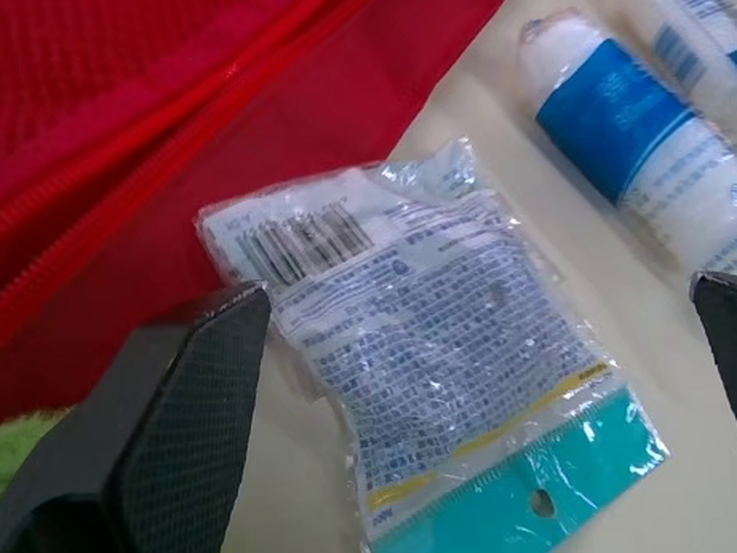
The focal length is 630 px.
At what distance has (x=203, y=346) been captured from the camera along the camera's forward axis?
0.252ft

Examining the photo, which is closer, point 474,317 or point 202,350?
point 202,350

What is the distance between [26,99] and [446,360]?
0.10 m

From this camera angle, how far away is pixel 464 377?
13.2 cm

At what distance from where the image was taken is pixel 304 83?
15.4cm

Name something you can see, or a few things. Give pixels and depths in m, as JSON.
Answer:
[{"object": "gauze pkt", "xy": [440, 363], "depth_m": 0.132}]

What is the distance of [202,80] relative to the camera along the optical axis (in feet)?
0.46

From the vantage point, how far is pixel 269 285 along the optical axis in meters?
0.13

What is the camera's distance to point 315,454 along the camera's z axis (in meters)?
0.12

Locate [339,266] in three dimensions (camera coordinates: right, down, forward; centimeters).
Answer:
(-0.6, -0.2, 13.4)

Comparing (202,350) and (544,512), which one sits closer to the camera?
(202,350)

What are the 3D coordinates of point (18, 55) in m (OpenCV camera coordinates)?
(-0.072, -0.046, 0.133)

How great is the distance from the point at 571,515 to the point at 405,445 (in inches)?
1.48

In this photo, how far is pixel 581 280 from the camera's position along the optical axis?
15.6 centimetres

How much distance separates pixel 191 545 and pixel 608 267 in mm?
125

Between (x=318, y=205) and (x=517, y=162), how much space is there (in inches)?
2.47

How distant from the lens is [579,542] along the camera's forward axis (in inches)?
4.90

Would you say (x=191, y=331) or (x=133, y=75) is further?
(x=133, y=75)
